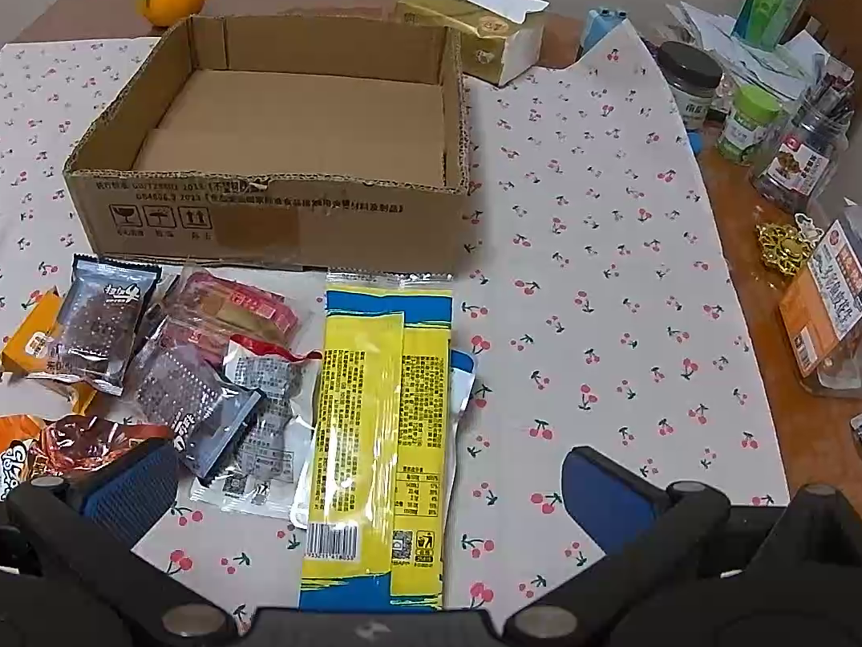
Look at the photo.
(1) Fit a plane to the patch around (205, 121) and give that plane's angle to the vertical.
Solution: 86°
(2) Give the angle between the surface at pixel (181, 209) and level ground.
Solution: 90°
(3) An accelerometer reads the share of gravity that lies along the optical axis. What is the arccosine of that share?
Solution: 38°
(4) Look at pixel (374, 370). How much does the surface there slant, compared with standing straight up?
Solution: 77°
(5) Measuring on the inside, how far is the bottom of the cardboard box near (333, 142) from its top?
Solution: 68 millimeters
